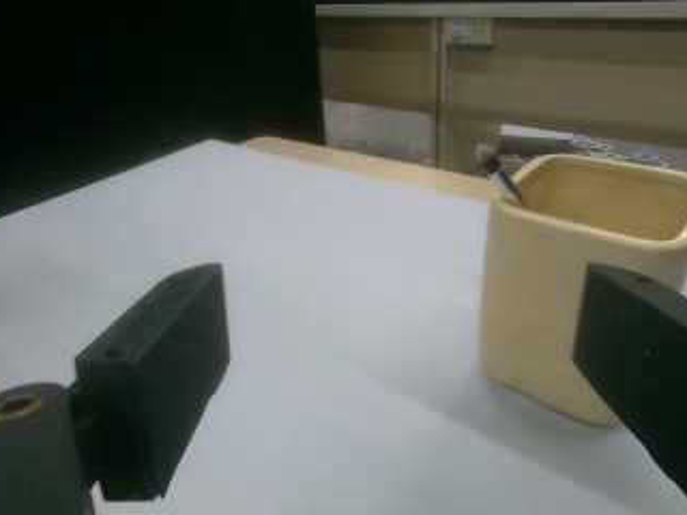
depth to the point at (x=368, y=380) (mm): 272
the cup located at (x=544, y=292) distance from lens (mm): 204
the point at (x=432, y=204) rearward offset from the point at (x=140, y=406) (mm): 386
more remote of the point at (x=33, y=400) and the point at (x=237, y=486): point at (x=237, y=486)
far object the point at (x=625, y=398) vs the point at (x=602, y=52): point at (x=602, y=52)
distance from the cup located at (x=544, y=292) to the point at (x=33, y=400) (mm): 192
